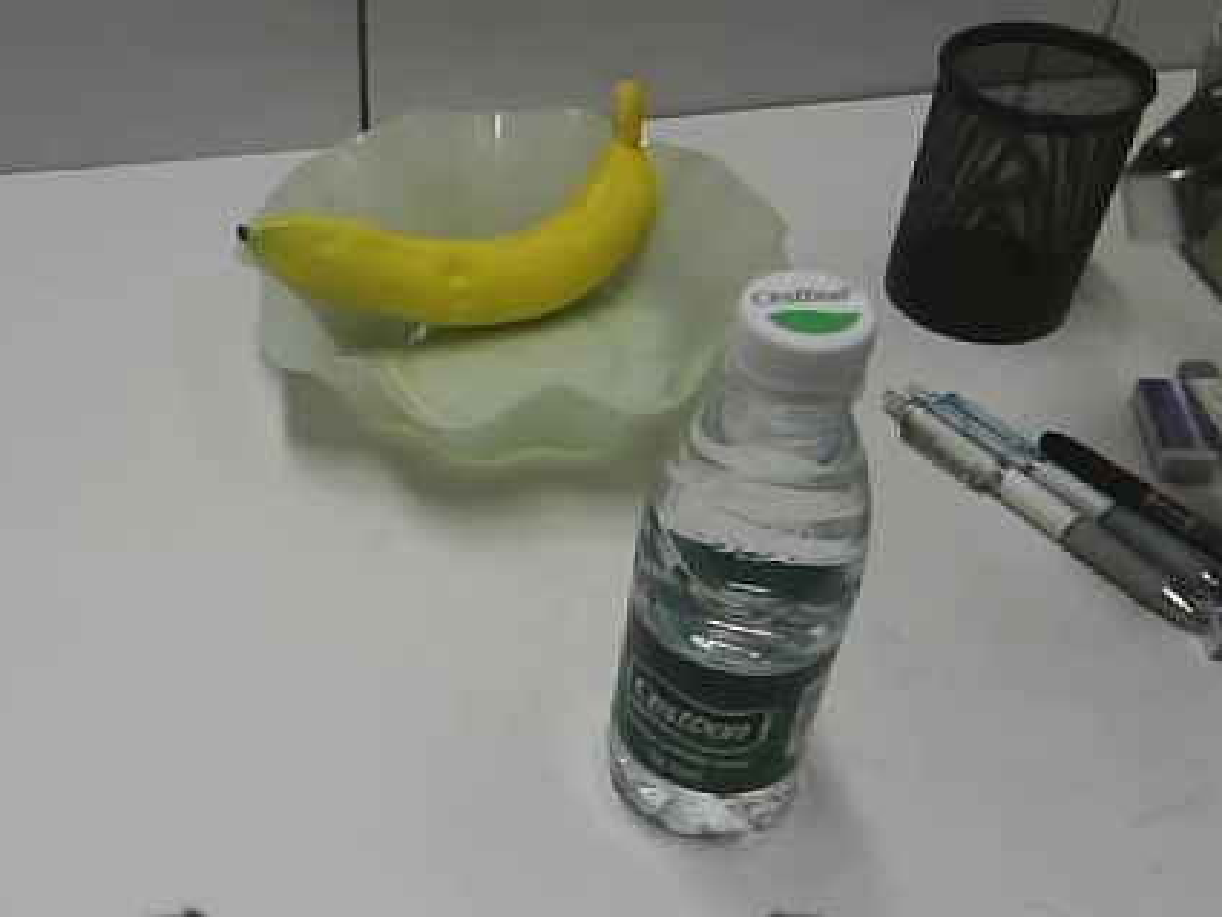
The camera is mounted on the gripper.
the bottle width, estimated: 56mm.
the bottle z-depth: 341mm.
